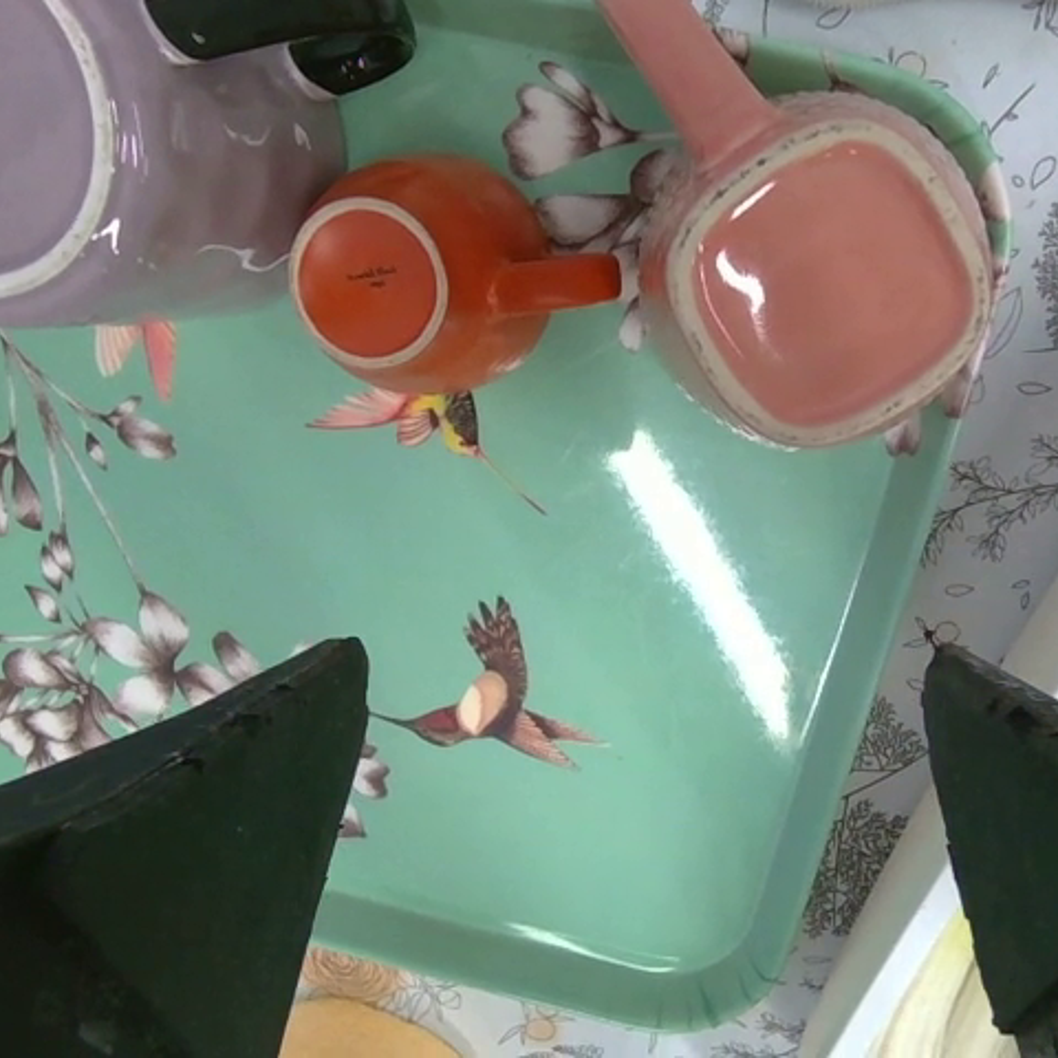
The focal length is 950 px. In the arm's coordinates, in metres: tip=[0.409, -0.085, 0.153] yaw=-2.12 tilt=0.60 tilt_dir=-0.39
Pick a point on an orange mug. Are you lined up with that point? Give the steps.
Orange mug: pixel (430, 281)
Where the gripper would land if it went straight down: (695, 478)
Error right in the image: about -0.056 m
Error up in the image: about 0.056 m
Image right, in the arm's axes = (cos(yaw), sin(yaw)) = (cos(-2.12), sin(-2.12)) = (-0.522, -0.853)
Image up, in the arm's axes = (-sin(yaw), cos(yaw)) = (0.853, -0.522)
Move = error right * image right + error up * image up = -0.056 * (-0.522, -0.853) + 0.056 * (0.853, -0.522) = (0.077, 0.019) m
Goal = tip + move = (0.409, -0.085) + (0.077, 0.019) = (0.486, -0.066) m
Length of the move = sqrt(0.077^2 + 0.019^2) = 0.079 m
Lined up (within 0.02 m)? 0.079 >= 0.02, so no
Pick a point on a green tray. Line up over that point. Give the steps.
Green tray: pixel (591, 887)
Where the gripper would land if it went straight down: (695, 478)
Error right in the image: about -0.033 m
Error up in the image: about -0.147 m
Image right, in the arm's axes = (cos(yaw), sin(yaw)) = (cos(-2.12), sin(-2.12)) = (-0.522, -0.853)
Image up, in the arm's axes = (-sin(yaw), cos(yaw)) = (0.853, -0.522)
Move = error right * image right + error up * image up = -0.033 * (-0.522, -0.853) + (-0.147) * (0.853, -0.522) = (-0.108, 0.105) m
Goal = tip + move = (0.409, -0.085) + (-0.108, 0.105) = (0.301, 0.020) m
Length of the move = sqrt((-0.108)^2 + 0.105^2) = 0.151 m
Lined up before the move (within 0.02 m)? 0.151 >= 0.02, so no
